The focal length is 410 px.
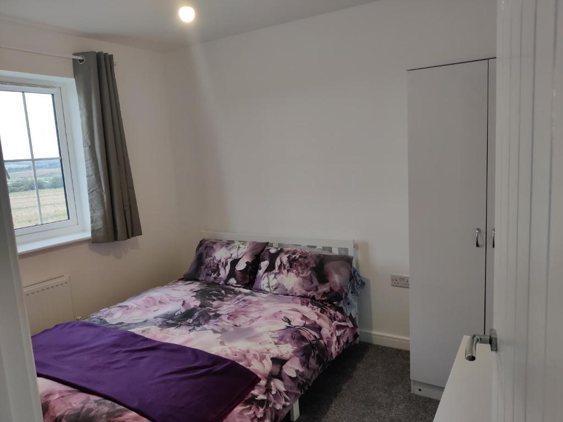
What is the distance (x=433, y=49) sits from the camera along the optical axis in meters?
2.66

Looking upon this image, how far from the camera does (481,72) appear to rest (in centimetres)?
209

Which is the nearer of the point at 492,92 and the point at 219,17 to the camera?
the point at 492,92

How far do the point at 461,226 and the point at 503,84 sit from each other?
5.17 ft

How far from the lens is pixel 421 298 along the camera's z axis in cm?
240

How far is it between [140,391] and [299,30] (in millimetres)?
2626

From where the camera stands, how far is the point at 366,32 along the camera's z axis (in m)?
2.86

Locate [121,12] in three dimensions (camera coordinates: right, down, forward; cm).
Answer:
(-106, -132, 273)

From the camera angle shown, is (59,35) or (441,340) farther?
(59,35)

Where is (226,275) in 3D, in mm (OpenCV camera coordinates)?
(-436, 505, 3250)

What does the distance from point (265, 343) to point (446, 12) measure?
2286 mm

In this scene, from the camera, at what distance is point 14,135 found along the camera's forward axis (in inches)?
117

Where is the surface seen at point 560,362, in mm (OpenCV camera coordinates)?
(273, 148, 403)

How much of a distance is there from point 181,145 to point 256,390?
2552 mm

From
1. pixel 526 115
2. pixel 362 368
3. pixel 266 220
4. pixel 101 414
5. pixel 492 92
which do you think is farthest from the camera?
pixel 266 220

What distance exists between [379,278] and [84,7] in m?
2.71

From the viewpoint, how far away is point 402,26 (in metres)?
2.73

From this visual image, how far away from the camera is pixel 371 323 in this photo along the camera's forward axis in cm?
315

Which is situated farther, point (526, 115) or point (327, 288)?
point (327, 288)

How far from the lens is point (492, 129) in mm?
2096

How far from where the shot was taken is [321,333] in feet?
8.30

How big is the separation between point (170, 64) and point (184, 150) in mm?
800

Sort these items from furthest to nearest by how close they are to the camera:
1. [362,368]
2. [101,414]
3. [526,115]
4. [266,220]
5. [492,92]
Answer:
1. [266,220]
2. [362,368]
3. [492,92]
4. [101,414]
5. [526,115]
